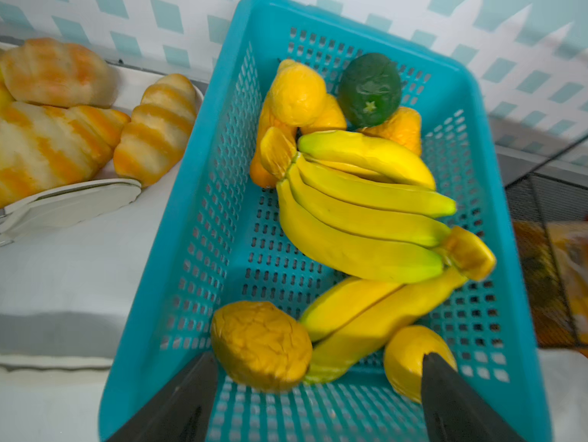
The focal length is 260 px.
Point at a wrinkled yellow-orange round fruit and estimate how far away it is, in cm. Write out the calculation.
Pixel: (262, 345)
Edge pixels: (210, 329), (310, 360)
Size in the image = √((310 − 210)² + (360 − 329)²) = 105 px
Real size ≈ 8.0 cm
Depth = focal length × real size / size in the image = 260 × 8.0 / 105 = 19.8 cm
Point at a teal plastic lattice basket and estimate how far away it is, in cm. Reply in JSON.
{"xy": [224, 257], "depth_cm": 22.9}
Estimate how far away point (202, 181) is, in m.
0.174
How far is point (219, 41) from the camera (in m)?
0.323
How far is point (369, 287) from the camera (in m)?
0.247
